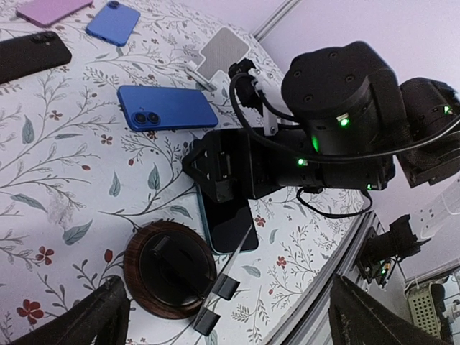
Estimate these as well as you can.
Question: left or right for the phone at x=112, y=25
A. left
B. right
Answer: A. left

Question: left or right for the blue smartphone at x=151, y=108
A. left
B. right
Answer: A. left

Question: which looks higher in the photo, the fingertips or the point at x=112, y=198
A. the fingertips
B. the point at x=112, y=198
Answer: B. the point at x=112, y=198

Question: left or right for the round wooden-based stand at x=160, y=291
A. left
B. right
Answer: A. left

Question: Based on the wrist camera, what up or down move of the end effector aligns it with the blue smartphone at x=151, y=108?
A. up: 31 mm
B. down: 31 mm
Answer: A. up: 31 mm

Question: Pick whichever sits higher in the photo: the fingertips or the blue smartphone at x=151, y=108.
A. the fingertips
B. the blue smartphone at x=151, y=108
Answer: B. the blue smartphone at x=151, y=108

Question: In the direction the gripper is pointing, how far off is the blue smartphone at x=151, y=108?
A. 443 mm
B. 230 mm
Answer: B. 230 mm

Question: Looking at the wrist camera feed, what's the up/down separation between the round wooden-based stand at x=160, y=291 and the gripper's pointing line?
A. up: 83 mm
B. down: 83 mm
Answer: B. down: 83 mm

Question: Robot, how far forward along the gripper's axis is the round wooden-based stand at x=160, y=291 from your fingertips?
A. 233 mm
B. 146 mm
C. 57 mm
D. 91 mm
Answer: C. 57 mm

